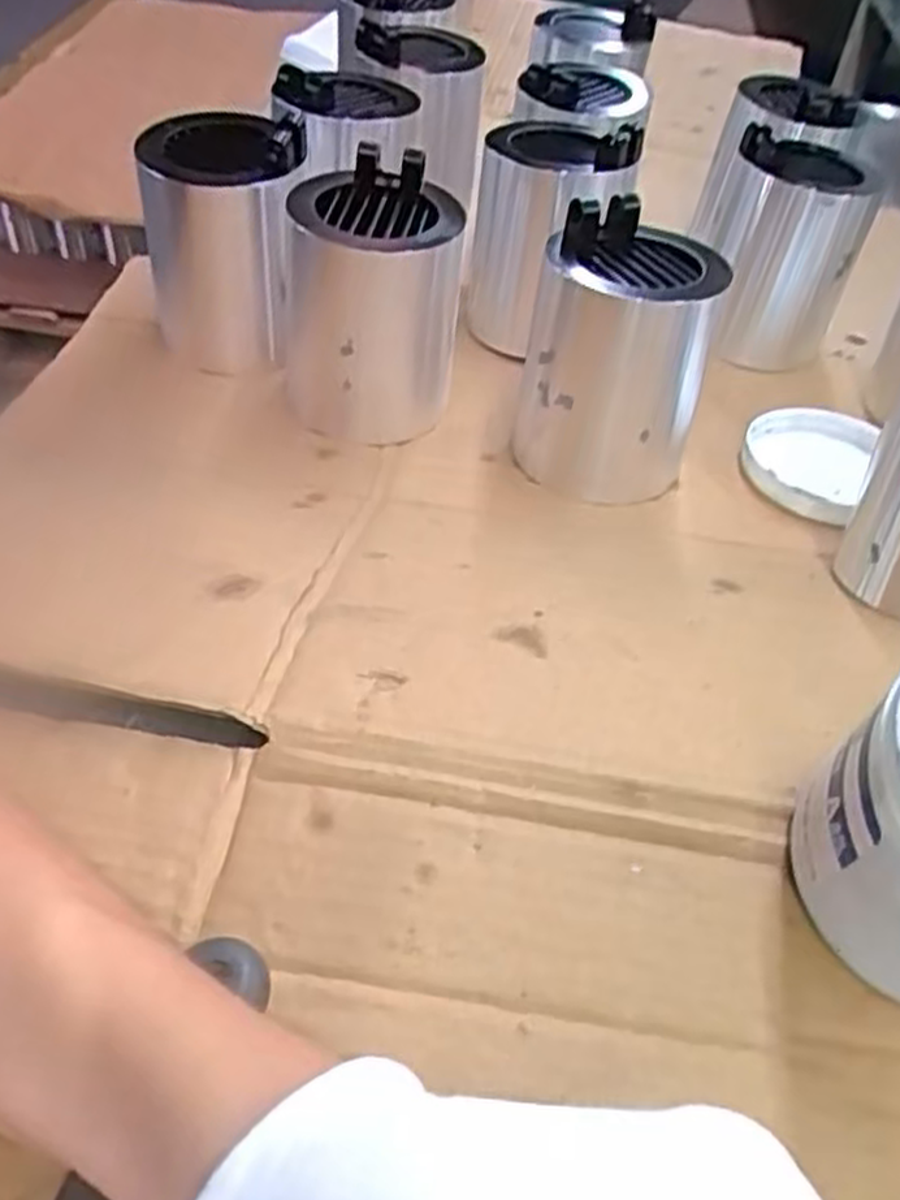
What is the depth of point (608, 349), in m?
0.420
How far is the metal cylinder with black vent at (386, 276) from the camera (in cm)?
48.5
